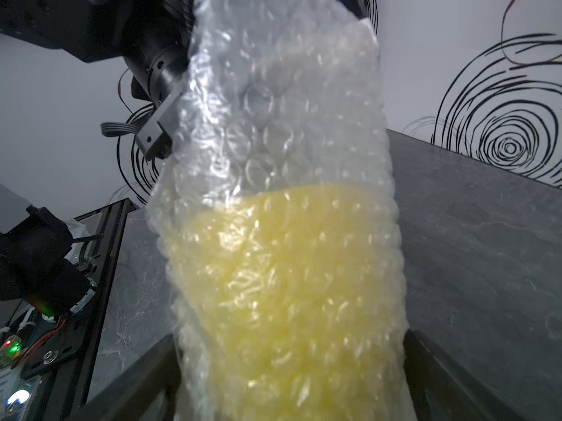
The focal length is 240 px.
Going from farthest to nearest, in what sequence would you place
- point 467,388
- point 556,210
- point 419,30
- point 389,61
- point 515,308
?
point 389,61 → point 419,30 → point 556,210 → point 515,308 → point 467,388

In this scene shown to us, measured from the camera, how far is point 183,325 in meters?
0.074

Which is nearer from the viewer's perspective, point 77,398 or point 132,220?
point 77,398

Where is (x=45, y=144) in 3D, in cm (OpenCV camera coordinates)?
(-51.9, -13.7, 54.9)

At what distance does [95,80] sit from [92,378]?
0.535m

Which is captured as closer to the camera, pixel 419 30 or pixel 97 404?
pixel 97 404

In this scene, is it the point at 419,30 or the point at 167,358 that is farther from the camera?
the point at 419,30

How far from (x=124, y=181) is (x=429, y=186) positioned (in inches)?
28.20

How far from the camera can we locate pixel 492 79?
0.429m

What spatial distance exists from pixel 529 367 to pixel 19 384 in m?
0.563

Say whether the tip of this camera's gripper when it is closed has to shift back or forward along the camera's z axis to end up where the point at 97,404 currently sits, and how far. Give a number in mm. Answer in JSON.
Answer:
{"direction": "back", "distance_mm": 31}

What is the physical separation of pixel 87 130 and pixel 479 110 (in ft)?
2.821

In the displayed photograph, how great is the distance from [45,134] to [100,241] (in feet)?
0.851

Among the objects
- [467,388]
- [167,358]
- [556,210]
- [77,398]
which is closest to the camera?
[467,388]

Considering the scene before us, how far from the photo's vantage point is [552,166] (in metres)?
0.385

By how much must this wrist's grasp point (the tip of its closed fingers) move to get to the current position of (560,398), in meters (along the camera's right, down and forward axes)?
(0.230, 0.098, 0.091)

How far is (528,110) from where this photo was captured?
1.289 feet

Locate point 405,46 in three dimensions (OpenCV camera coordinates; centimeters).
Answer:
(31.4, -38.3, 57.2)

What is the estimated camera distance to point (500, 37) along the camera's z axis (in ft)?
1.302

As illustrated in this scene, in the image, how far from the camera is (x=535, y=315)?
234mm

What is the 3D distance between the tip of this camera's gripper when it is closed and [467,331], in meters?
0.249

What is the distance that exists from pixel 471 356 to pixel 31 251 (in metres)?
0.504

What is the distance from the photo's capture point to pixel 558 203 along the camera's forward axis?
0.333 metres

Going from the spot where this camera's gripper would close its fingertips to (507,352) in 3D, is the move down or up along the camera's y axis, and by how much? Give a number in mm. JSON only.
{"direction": "down", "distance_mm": 79}

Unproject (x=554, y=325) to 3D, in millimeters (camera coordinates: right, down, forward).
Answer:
(279, 109, 224)

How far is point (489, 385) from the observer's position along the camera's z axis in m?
0.203

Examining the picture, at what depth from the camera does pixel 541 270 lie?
267 millimetres
